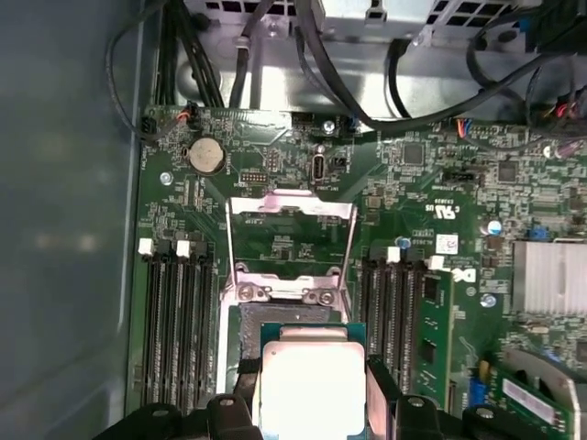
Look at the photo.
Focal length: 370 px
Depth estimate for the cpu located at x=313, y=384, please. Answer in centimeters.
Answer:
14.6
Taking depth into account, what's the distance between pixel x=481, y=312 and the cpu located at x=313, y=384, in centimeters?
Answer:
12.7
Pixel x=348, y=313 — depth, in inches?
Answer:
8.3
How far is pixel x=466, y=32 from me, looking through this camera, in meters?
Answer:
0.231
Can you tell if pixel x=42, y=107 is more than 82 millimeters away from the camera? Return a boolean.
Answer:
true
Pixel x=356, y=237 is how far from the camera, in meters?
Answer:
0.216
